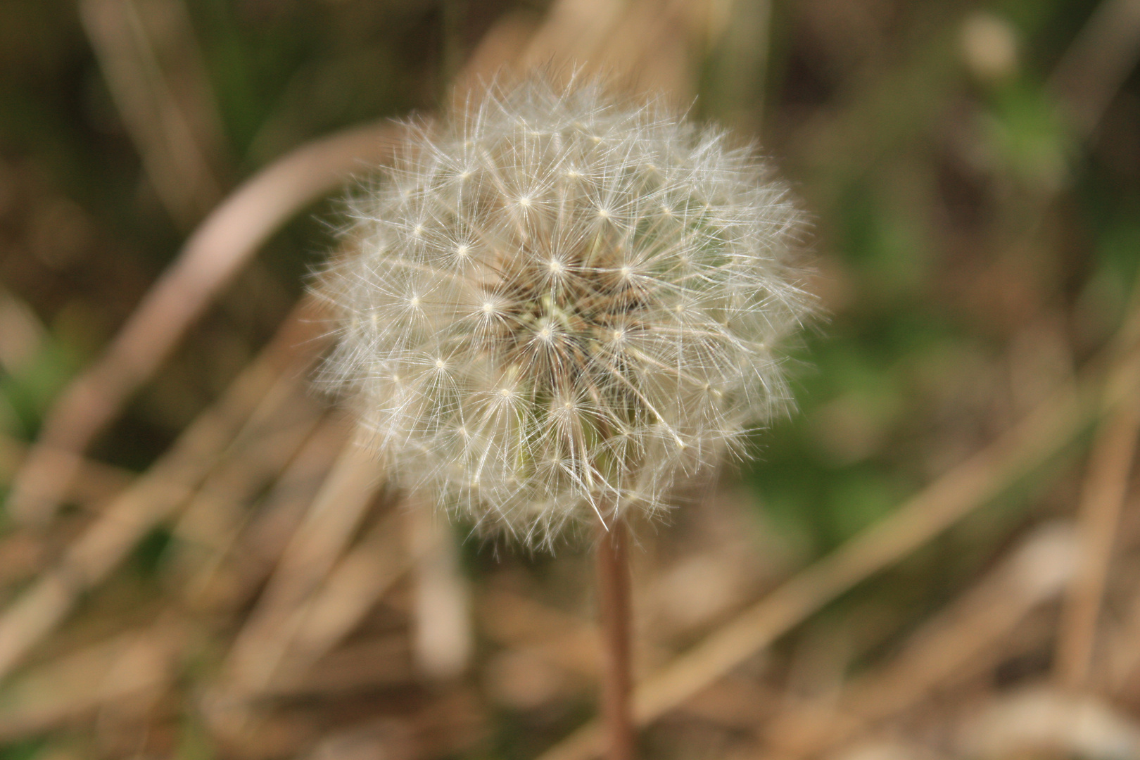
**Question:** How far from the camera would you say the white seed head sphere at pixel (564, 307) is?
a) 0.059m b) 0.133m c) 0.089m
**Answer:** c

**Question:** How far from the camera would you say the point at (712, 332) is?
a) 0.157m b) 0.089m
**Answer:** b

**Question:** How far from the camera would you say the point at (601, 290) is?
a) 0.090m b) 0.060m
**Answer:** a

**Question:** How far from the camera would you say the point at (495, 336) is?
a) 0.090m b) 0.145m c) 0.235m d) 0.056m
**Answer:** a

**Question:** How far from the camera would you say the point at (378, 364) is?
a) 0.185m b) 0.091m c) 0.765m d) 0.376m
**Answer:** b

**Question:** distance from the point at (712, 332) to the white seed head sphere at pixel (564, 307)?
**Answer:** 0.012m.

